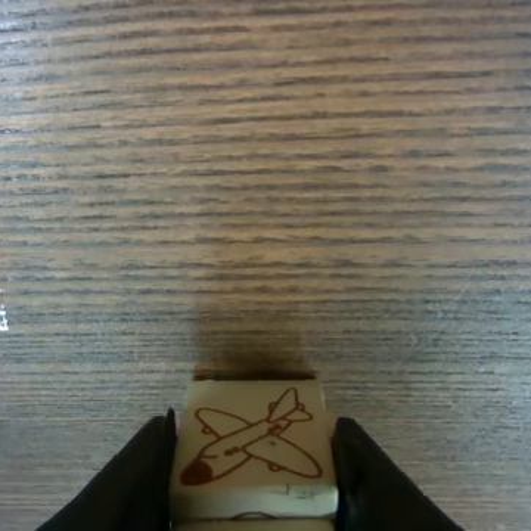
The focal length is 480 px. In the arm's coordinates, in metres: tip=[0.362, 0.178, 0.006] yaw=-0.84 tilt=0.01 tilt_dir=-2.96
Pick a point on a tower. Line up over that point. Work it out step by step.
Tower: pixel (257, 452)
Spot straight below the gripper: (252, 439)
Gap right in the picture ~ 0.001 m
Gap up in the picture ~ 0.004 m
Picture right, in the arm's axes = (cos(yaw), sin(yaw)) = (cos(-0.84), sin(-0.84)) = (0.667, -0.745)
Picture up, in the arm's axes = (-sin(yaw), cos(yaw)) = (0.745, 0.667)
Move = gap right * picture right + gap up * picture up = 0.001 * (0.667, -0.745) + 0.004 * (0.745, 0.667) = (0.004, 0.002) m
Goal = tip + move = (0.362, 0.178) + (0.004, 0.002) = (0.366, 0.180) m
Length of the move = sqrt(0.004**2 + 0.002**2) = 0.004 m
Lined up before moving (within 0.02 m)? 0.004 < 0.02, so yes
